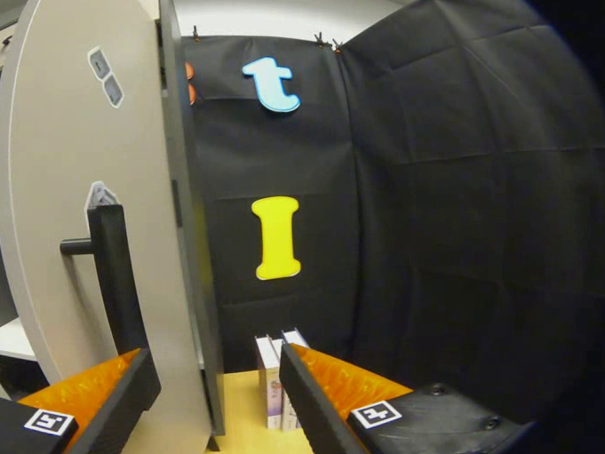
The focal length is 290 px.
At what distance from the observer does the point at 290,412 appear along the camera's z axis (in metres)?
0.49

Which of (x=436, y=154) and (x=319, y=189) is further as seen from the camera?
(x=319, y=189)

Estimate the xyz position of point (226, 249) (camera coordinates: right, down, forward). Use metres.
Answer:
(-0.254, 0.087, 0.942)

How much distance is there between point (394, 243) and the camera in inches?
39.02

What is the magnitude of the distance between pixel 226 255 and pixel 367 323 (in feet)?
2.15

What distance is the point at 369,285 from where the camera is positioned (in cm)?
108.9

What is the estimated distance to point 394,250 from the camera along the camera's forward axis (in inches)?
38.91

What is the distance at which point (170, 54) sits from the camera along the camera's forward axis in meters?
0.29

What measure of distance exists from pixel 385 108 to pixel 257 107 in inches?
18.52

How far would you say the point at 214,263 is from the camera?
93.0 cm

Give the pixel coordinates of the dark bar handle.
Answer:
(115,278)

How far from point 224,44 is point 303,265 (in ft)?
3.36

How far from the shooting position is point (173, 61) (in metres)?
0.29

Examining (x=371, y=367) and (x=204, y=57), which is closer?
(x=204, y=57)

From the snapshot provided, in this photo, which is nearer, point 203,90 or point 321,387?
point 321,387

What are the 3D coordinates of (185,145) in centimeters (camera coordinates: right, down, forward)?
(-13.8, -11.6, 31.4)

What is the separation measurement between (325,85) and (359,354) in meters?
1.26

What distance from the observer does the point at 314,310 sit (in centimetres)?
108.5
